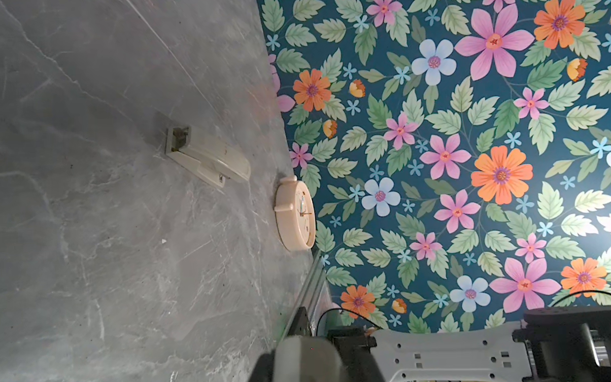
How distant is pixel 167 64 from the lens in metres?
0.374

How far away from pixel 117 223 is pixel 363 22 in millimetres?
622

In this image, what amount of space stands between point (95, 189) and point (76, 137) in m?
0.038

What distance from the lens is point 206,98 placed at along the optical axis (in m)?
0.443

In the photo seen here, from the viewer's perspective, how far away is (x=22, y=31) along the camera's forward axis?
0.752 feet

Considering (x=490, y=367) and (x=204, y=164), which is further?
(x=490, y=367)

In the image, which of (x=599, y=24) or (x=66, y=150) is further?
(x=599, y=24)

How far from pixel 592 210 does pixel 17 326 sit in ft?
2.973

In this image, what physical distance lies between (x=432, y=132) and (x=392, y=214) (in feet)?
0.649

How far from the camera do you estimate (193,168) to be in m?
0.379

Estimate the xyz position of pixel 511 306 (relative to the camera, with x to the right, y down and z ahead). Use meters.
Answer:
(0.478, 0.250, 0.775)

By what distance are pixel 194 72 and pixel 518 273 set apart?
769 mm

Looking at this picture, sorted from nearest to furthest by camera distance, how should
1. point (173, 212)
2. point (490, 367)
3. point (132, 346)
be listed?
point (132, 346) → point (173, 212) → point (490, 367)

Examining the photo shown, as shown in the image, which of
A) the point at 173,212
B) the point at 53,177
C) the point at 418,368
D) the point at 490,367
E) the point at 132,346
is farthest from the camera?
the point at 418,368

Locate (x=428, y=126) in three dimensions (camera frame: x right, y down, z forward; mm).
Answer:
(268, -133, 727)

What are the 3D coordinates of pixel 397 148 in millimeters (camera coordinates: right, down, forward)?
(206, -90, 755)

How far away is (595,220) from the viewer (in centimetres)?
69.0

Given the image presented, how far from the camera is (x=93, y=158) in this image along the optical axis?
0.876 ft

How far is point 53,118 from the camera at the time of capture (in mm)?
241

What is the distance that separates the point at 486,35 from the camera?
658mm

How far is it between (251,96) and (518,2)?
0.544 m

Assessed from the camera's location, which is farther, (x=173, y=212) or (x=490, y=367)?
(x=490, y=367)

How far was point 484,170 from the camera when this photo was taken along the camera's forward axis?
0.720 metres
